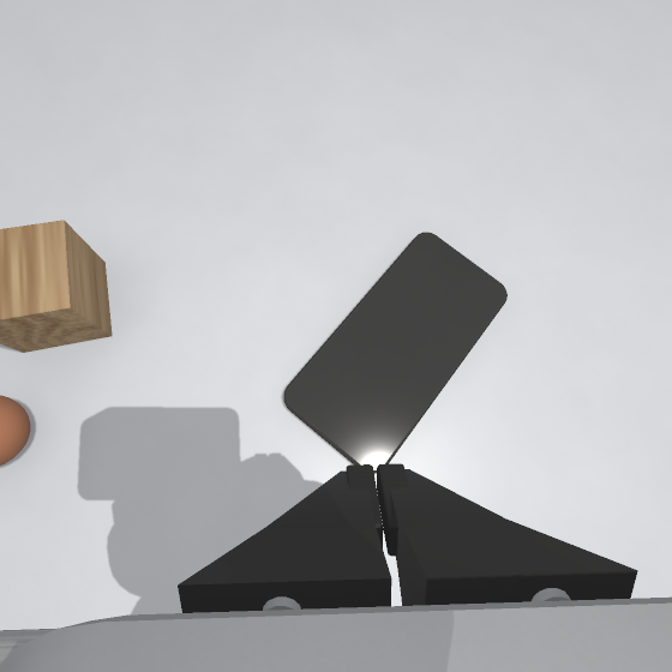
> From this vantage point, how far off is the phone near (395,352)?
A. 135 millimetres B. 266 millimetres
B.
> From the camera, how far is the cube near (51,288)?
A. 215 millimetres B. 120 millimetres C. 67 millimetres
A.
> I'd like the distance from the camera to point (220,551).
A. 122 millimetres B. 447 millimetres C. 233 millimetres D. 63 millimetres
C.
